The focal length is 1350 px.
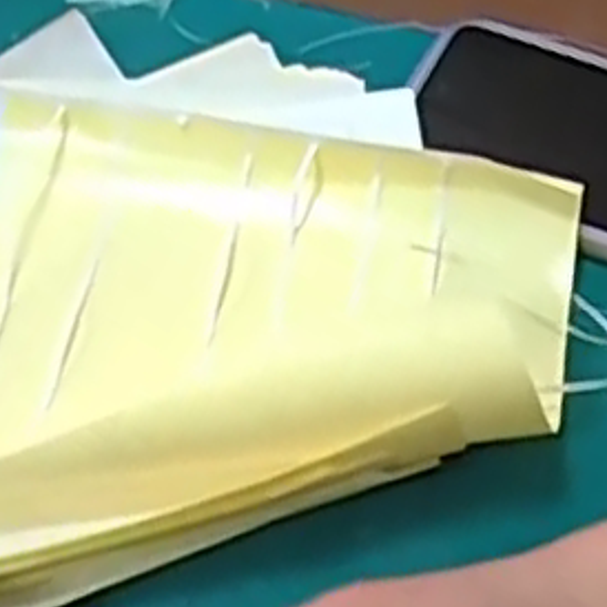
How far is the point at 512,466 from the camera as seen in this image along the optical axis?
1.368 ft

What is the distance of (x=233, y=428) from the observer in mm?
386

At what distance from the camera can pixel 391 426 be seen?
0.39 meters

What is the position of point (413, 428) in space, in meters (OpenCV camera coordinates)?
(0.031, 0.035, 0.385)

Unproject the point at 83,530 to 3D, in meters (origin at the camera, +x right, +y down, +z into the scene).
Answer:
(-0.062, 0.064, 0.388)

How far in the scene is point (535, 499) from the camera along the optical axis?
0.42 meters

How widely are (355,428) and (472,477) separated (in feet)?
0.17

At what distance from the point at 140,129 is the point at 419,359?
5.97 inches

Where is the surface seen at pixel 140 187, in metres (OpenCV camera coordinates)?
(-0.055, -0.040, 0.457)

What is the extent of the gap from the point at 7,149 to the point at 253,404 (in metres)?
0.15

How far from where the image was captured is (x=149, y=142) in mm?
480

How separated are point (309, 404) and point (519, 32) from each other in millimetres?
201

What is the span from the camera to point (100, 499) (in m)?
0.39

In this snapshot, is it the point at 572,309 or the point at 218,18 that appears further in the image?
the point at 218,18

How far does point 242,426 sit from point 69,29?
198 millimetres

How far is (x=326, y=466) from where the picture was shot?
390mm

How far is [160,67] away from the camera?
0.53 meters

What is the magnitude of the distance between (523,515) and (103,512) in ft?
0.41

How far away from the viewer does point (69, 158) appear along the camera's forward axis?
1.513ft
